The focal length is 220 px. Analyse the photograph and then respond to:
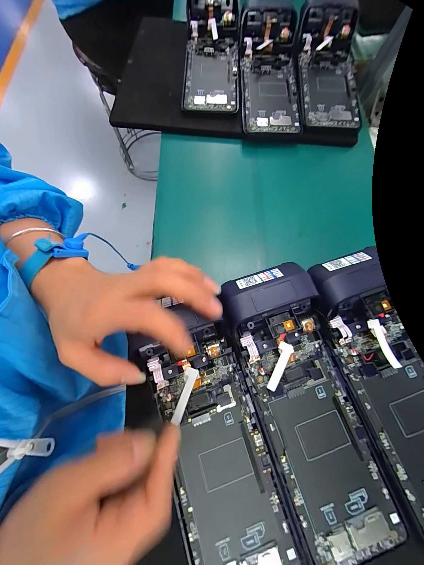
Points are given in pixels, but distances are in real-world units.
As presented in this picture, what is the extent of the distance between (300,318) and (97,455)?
0.587 ft

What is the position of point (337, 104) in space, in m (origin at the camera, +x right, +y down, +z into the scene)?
(0.170, -0.243, 0.276)

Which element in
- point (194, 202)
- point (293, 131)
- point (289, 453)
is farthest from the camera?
point (194, 202)

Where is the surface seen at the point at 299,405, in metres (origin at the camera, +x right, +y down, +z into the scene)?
(0.076, 0.104, 0.197)

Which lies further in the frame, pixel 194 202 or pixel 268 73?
pixel 194 202

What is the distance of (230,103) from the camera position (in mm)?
279

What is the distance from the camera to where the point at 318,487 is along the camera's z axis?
18.4 centimetres

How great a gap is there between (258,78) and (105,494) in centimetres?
46.6

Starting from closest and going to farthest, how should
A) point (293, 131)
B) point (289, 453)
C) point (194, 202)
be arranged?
point (289, 453), point (293, 131), point (194, 202)

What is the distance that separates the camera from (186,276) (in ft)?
0.509

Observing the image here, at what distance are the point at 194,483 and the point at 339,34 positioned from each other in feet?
1.826

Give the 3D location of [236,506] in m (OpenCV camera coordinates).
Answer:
(0.019, 0.171, 0.182)

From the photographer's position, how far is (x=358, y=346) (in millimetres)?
207

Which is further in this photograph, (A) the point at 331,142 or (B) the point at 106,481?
(A) the point at 331,142

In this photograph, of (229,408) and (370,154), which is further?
(370,154)

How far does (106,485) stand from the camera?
0.143 meters

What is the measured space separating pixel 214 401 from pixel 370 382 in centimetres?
13.8

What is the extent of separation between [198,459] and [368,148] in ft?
1.359

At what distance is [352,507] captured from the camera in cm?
18.1

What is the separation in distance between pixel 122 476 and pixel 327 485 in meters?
0.157

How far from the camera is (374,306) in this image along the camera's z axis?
18.3 centimetres

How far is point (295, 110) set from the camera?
0.279 meters

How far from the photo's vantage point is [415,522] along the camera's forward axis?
0.589ft
